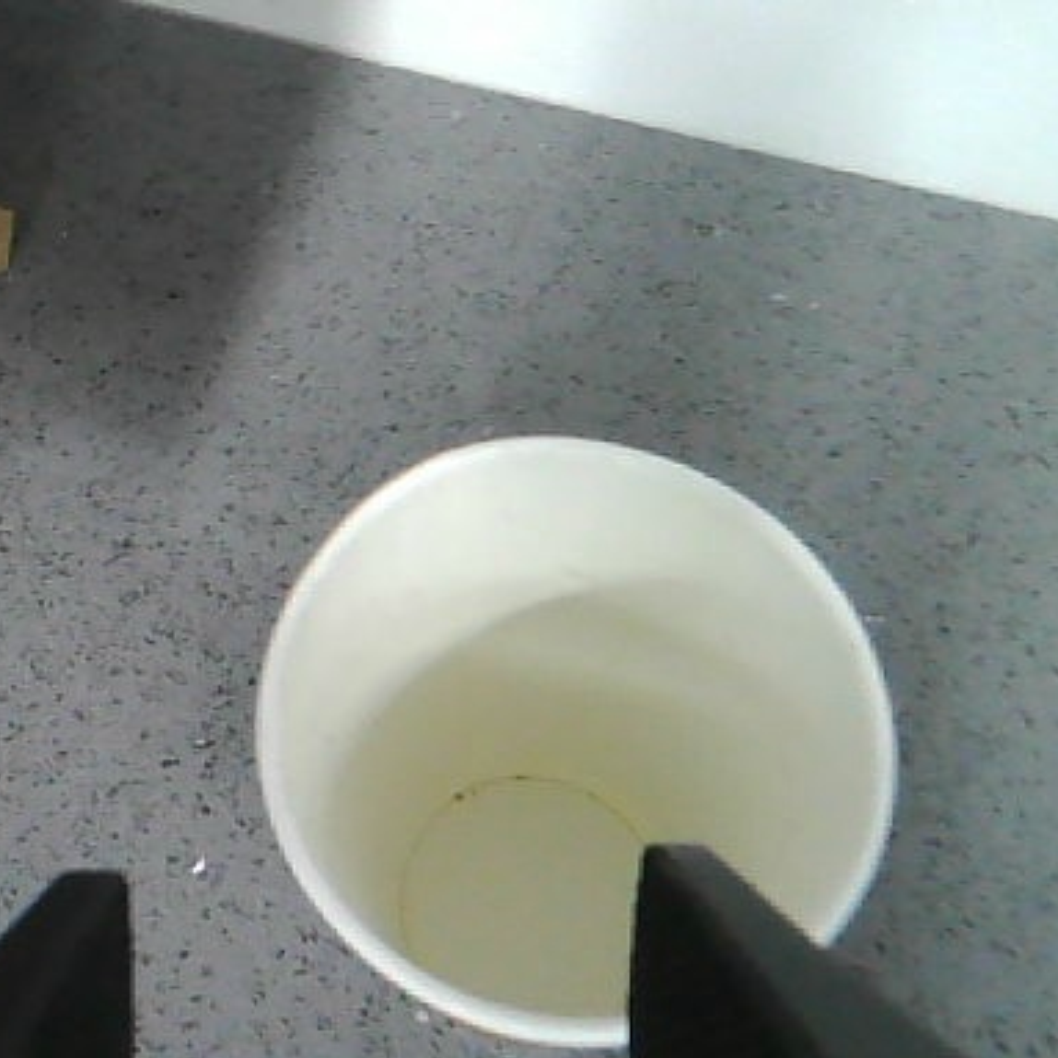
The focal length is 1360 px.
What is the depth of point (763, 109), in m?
0.385
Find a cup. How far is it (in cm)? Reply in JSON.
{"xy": [556, 656], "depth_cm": 26.8}
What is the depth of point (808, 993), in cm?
9.1
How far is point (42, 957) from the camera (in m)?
0.096
